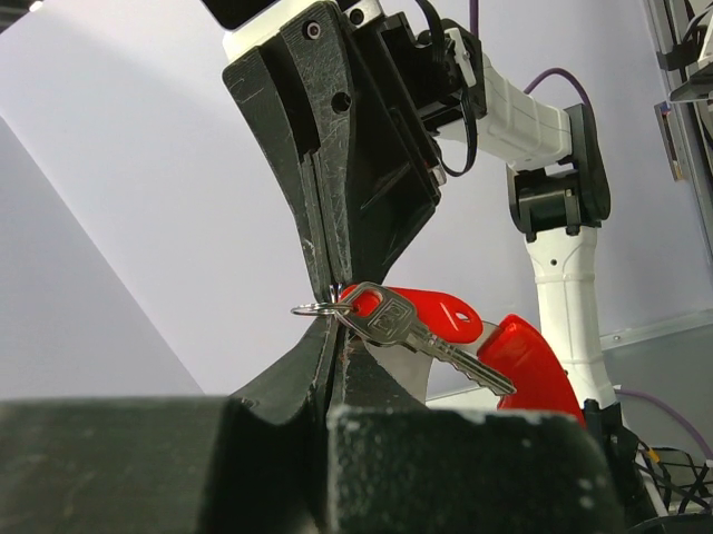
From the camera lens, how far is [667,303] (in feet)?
2.343

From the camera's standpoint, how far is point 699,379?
60.1 centimetres

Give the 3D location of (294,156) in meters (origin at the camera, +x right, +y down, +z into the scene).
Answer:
(-0.024, -0.047, 0.178)

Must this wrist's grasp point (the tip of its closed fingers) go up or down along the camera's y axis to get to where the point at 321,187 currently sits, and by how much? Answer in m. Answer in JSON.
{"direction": "up", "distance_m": 0.050}

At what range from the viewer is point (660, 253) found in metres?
0.685

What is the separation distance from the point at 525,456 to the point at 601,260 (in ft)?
2.572

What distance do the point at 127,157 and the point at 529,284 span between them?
30.30 inches

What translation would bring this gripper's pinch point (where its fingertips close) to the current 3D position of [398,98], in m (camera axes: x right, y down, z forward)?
(0.023, -0.090, 0.033)

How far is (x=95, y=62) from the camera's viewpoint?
0.756 metres

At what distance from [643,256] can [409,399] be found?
761 millimetres

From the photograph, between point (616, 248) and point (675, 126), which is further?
point (616, 248)

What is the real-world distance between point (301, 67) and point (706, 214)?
2.222 feet

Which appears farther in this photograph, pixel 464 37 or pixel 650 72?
pixel 650 72

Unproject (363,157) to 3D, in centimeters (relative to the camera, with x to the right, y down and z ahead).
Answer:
(0.4, -4.5, 17.3)

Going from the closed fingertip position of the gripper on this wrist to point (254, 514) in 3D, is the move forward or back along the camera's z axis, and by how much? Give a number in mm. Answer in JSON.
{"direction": "back", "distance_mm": 103}

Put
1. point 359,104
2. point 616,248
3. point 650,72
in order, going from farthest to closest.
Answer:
point 616,248 → point 650,72 → point 359,104

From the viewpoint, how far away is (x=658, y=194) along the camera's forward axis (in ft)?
2.133

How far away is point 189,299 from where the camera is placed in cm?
93.4

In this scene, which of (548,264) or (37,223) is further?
(37,223)

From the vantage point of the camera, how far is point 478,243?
2.435ft

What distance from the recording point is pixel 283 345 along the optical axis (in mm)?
930

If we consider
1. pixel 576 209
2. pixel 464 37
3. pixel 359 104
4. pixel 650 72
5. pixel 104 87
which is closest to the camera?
pixel 359 104

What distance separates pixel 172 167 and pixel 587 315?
72.1 cm

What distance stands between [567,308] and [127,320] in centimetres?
83.7

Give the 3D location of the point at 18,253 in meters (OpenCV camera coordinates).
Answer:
(-0.592, -0.033, 0.763)

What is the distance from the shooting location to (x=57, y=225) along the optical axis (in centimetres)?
84.7

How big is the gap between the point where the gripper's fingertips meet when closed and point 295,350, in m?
0.044
